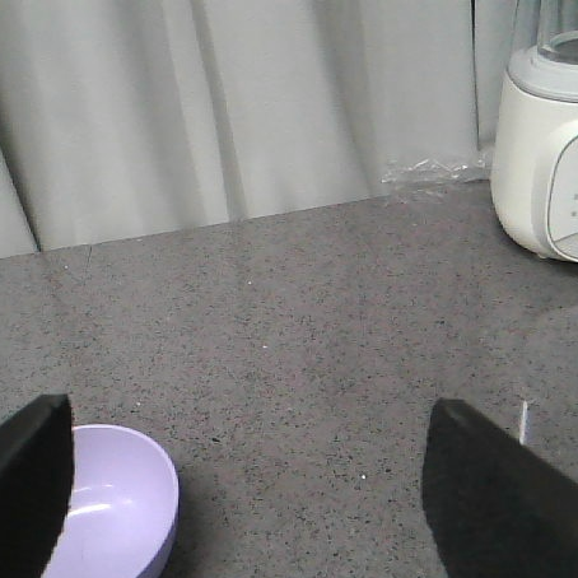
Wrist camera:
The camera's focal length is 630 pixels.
> how far should the hand go to the side and up or down to be in front of the bowl
A. right: 0.084 metres and down: 0.219 metres
B. left: 0.084 metres and up: 0.219 metres
C. right: 0.084 metres and up: 0.219 metres
D. left: 0.084 metres and down: 0.219 metres
D. left: 0.084 metres and down: 0.219 metres
> What's the approach-axis offset to the bowl from the fingertips?
A. 0.209 metres
B. 0.101 metres
C. 0.049 metres
D. 0.431 metres
A. 0.209 metres
